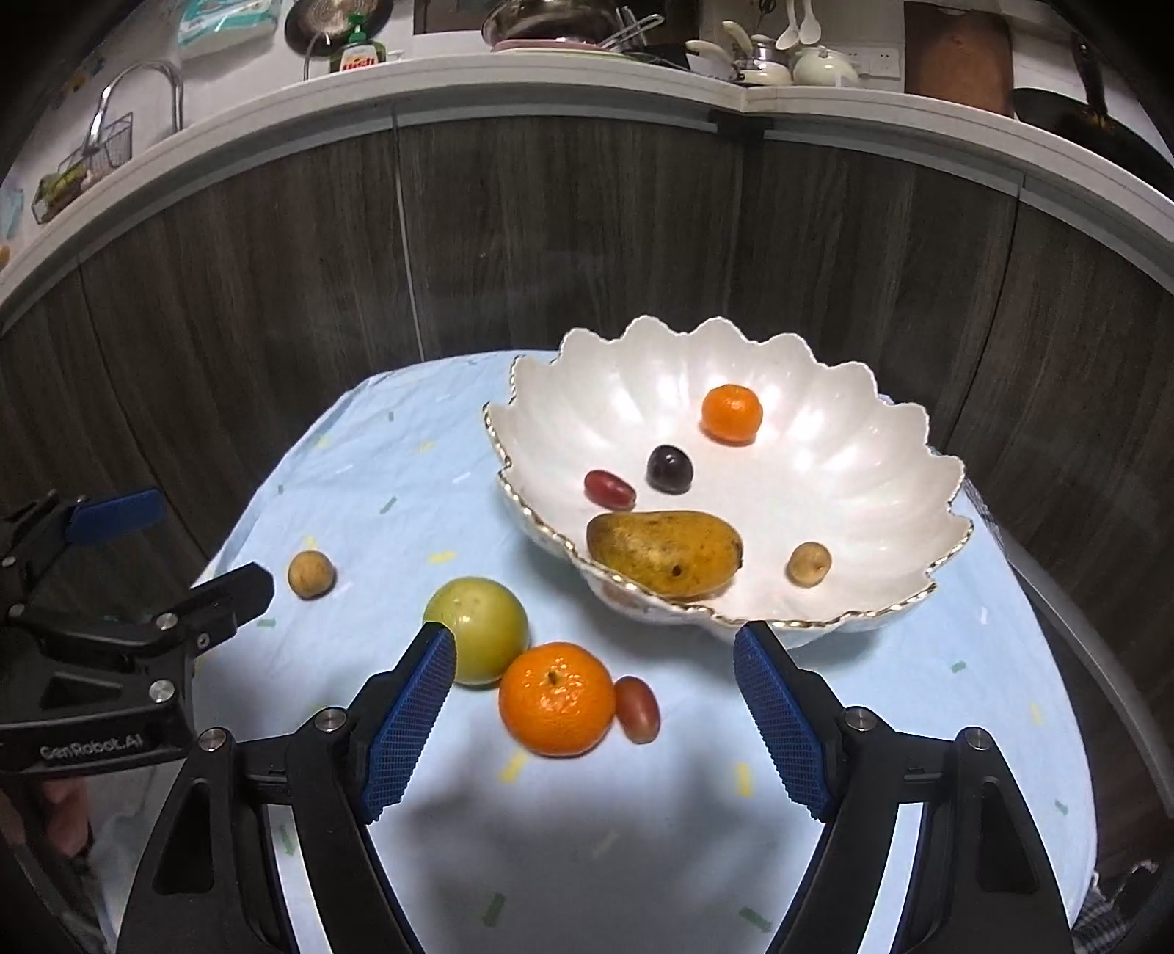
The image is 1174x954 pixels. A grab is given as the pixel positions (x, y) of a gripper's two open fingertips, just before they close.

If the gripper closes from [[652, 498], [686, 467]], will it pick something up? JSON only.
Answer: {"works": true}

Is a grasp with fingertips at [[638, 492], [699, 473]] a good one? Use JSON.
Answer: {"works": true}

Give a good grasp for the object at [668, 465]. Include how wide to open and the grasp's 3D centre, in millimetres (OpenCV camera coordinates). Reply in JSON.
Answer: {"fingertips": [[631, 470], [704, 494]], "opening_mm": 48, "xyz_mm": [45, -14, 275]}

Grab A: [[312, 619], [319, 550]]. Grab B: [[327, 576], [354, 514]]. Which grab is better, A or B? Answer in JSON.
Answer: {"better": "A", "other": "finger_hits_object"}

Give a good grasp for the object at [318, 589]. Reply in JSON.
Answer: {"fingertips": [[298, 616], [332, 549]]}

